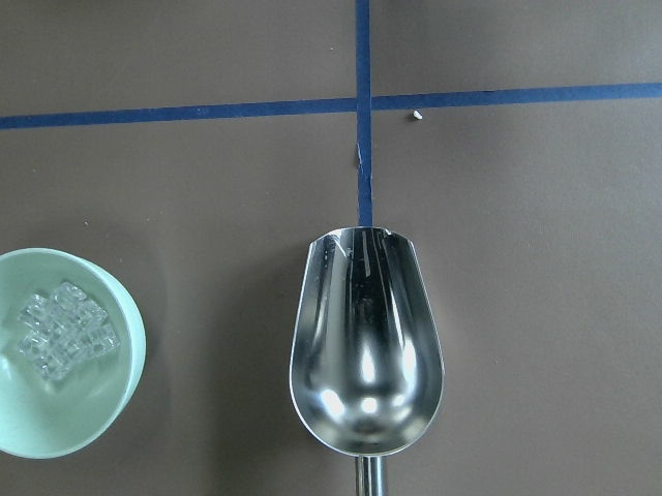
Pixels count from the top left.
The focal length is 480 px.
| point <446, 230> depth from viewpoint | 34.2 cm |
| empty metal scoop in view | yes |
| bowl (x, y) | <117, 411> |
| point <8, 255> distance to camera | 32.7 cm |
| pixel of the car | no car in this image |
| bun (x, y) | can't see any bun |
